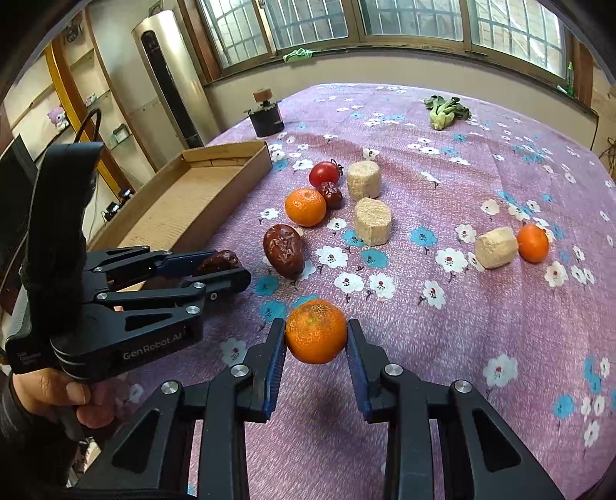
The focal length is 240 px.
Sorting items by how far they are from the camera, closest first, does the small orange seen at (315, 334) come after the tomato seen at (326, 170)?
no

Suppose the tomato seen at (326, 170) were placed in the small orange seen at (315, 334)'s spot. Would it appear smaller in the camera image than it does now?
no

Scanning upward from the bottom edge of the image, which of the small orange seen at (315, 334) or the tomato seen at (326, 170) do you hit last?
the tomato

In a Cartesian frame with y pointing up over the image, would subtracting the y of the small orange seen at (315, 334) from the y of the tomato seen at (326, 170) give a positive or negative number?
positive

